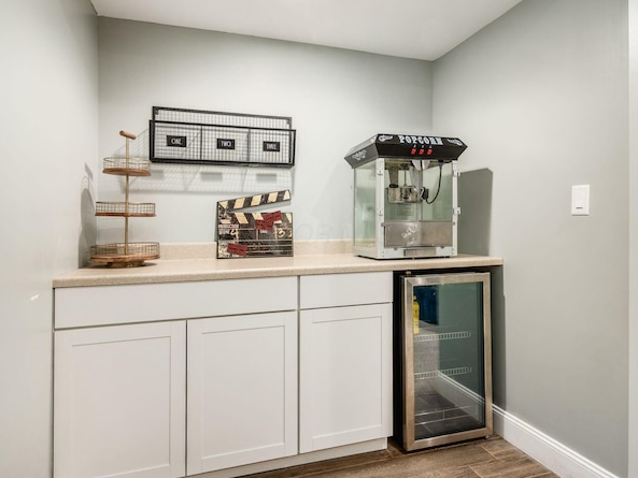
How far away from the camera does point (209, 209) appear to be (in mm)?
2285

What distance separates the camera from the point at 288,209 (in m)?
2.42

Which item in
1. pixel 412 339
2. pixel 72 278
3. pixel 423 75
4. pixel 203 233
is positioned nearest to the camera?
pixel 72 278

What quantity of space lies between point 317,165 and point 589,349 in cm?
171

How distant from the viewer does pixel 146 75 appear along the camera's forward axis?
216 cm

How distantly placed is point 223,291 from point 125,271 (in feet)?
1.46

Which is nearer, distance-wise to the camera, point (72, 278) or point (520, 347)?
point (72, 278)

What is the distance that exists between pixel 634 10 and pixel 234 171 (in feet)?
6.51

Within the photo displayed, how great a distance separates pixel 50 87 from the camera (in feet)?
4.74

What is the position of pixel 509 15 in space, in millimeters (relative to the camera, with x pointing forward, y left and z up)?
(2016, -1010, 1188)

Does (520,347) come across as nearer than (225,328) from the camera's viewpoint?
No

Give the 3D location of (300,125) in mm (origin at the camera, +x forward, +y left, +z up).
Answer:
(2426, 115, 721)

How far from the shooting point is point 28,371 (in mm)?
1296

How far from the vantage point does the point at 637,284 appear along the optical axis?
4.81 ft

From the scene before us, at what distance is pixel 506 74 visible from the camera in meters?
2.04

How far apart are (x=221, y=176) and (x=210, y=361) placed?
43.7 inches

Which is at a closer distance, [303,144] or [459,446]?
[459,446]

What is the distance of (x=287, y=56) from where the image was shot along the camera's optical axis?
2.38 meters

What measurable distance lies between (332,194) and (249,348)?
118 centimetres

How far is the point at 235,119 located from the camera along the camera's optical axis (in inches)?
89.9

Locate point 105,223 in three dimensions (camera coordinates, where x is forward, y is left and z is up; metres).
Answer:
(2.13, 1.17, 0.08)

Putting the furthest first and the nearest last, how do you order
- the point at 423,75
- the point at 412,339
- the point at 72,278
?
the point at 423,75
the point at 412,339
the point at 72,278

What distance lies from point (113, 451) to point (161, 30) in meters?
2.13
